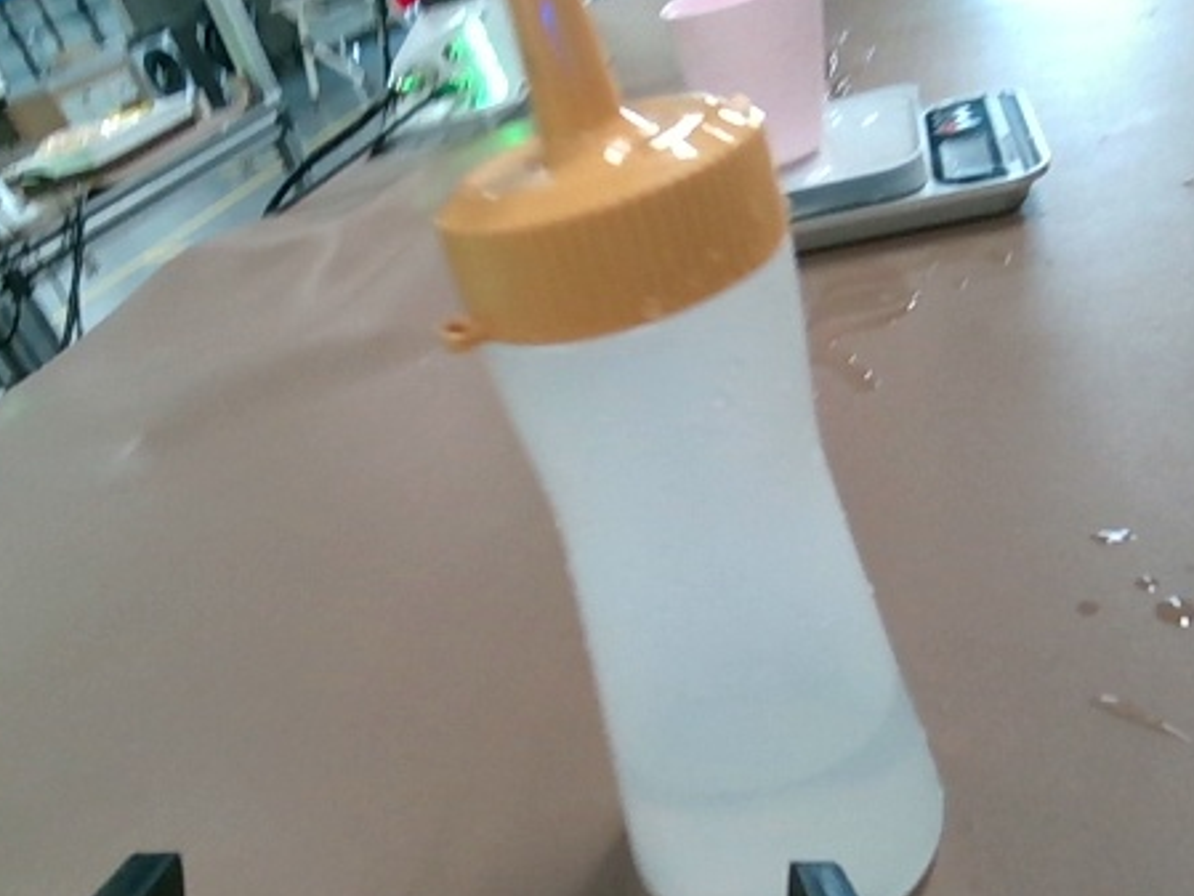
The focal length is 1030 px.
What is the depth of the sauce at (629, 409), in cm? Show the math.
Real span ≈ 4.8 cm
Edge pixels: (518, 439), (809, 362)
Span in pixels = sqrt((809 - 518)^2 + (439 - 362)^2) = 301 px
Distance = focal length * real span / span in pixels = 1030 * 4.8 / 301 = 16.4 cm
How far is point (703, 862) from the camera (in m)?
0.203
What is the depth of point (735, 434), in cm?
15.5
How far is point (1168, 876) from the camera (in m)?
0.202
